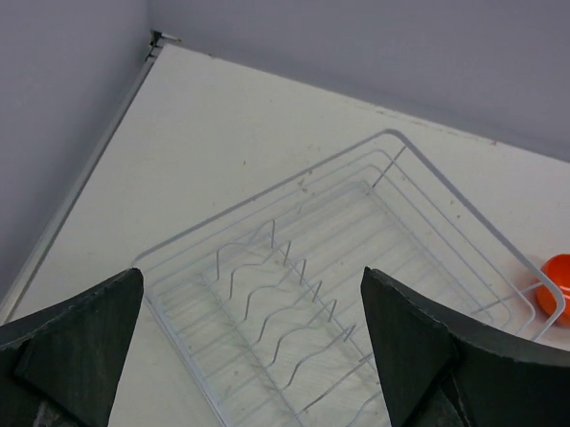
<question>Compute the distance along the gripper's forward axis from the finger tips to the rack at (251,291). Tell me briefly.</question>
<answer>187 mm along the approach axis.</answer>
